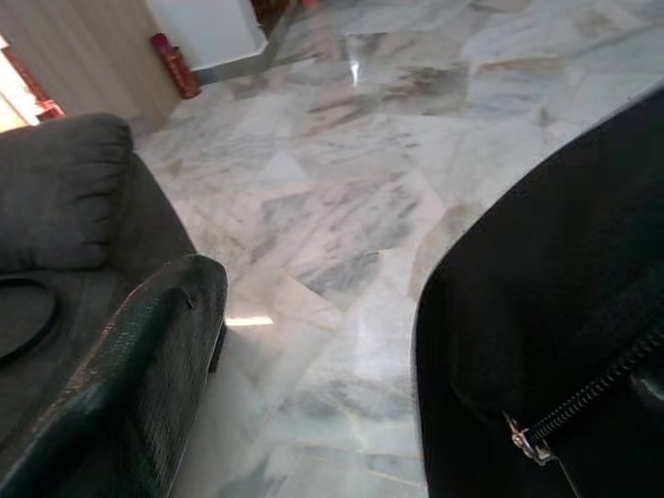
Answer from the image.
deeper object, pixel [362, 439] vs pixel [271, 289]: pixel [271, 289]
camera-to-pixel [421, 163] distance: 1.205 meters
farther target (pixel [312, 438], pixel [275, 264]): pixel [275, 264]
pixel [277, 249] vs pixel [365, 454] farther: pixel [277, 249]
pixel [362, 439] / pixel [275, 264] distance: 0.496 meters
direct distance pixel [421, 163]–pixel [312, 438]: 0.786 meters
